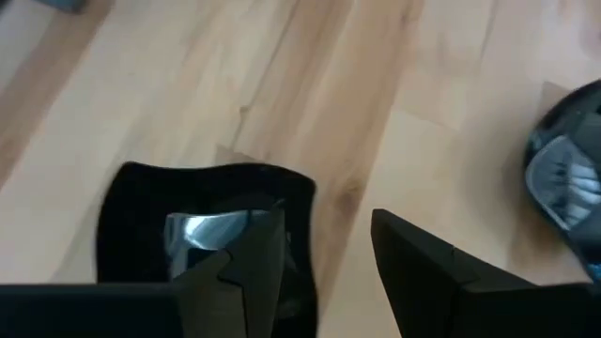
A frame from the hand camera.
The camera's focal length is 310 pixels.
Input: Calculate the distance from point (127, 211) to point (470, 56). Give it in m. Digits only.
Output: 0.225
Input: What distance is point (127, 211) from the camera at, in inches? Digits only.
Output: 6.2
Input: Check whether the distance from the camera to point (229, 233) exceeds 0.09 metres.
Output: yes
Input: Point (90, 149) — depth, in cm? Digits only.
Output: 16.2
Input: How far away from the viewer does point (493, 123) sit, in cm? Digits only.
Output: 18.7
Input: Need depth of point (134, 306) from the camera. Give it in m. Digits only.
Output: 0.035
